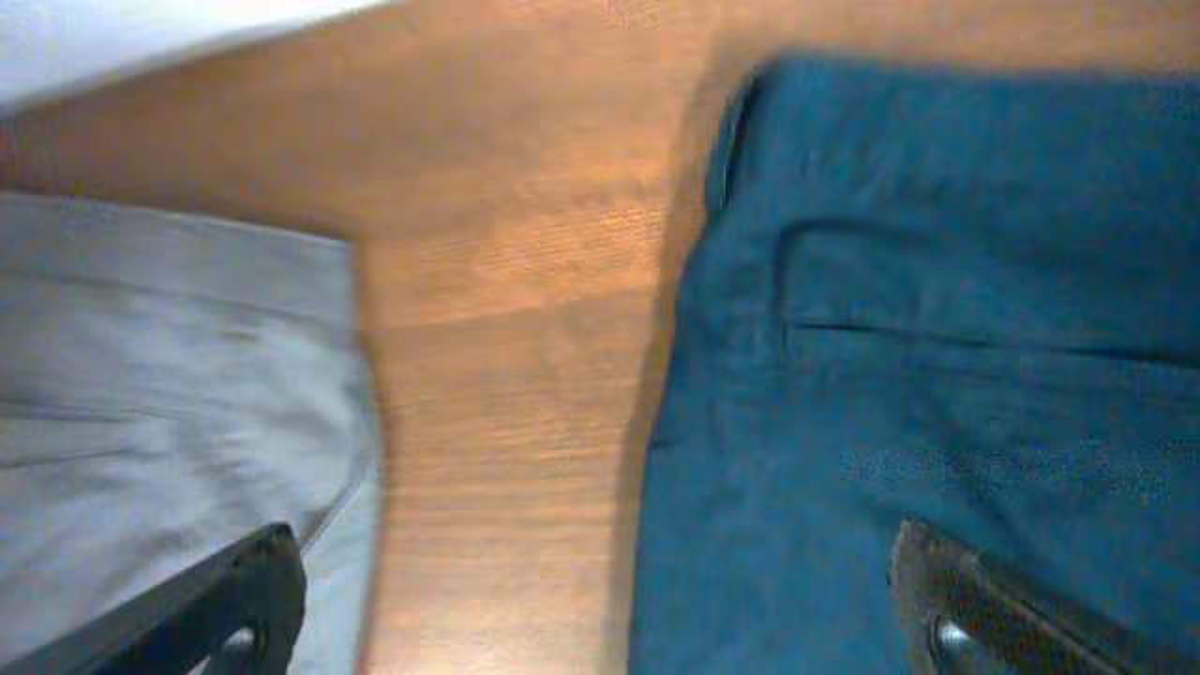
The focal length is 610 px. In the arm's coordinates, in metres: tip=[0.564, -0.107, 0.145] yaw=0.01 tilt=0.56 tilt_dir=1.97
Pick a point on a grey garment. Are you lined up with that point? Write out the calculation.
Grey garment: pixel (190, 422)
Spot straight below the gripper: (685, 448)
Offset right in the image ≈ -0.216 m
Offset up in the image ≈ 0.005 m
Image right, in the arm's axes = (cos(yaw), sin(yaw)) = (cos(0.01), sin(0.01)) = (1.000, 0.010)
Image up, in the arm's axes = (-sin(yaw), cos(yaw)) = (-0.010, 1.000)
Move = offset right * image right + offset up * image up = -0.216 * (1.000, 0.010) + 0.005 * (-0.010, 1.000) = (-0.216, 0.003) m
Goal = tip + move = (0.564, -0.107) + (-0.216, 0.003) = (0.348, -0.104) m
Distance to move = sqrt((-0.216)^2 + 0.003^2) = 0.216 m
Lined up (within 0.02 m)? 0.216 >= 0.02, so no
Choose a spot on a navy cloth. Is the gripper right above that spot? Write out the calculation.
Navy cloth: pixel (934, 353)
Spot straight below the gripper: (685, 448)
Offset right in the image ≈ 0.089 m
Offset up in the image ≈ 0.036 m
Image right, in the arm's axes = (cos(yaw), sin(yaw)) = (cos(0.01), sin(0.01)) = (1.000, 0.010)
Image up, in the arm's axes = (-sin(yaw), cos(yaw)) = (-0.010, 1.000)
Move = offset right * image right + offset up * image up = 0.089 * (1.000, 0.010) + 0.036 * (-0.010, 1.000) = (0.089, 0.037) m
Goal = tip + move = (0.564, -0.107) + (0.089, 0.037) = (0.653, -0.070) m
Distance to move = sqrt(0.089^2 + 0.037^2) = 0.096 m
Lined up (within 0.02 m)? 0.096 >= 0.02, so no
